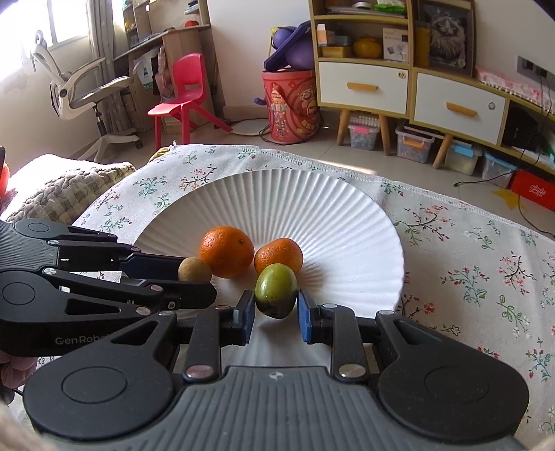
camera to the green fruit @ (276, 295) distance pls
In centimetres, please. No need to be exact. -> 13
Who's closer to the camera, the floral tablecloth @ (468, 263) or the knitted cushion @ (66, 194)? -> floral tablecloth
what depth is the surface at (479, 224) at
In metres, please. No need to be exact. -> 0.23
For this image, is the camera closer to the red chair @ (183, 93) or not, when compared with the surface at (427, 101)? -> Nope.
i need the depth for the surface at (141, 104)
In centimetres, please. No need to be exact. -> 158
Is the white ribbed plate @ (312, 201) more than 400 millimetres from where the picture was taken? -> Nope.
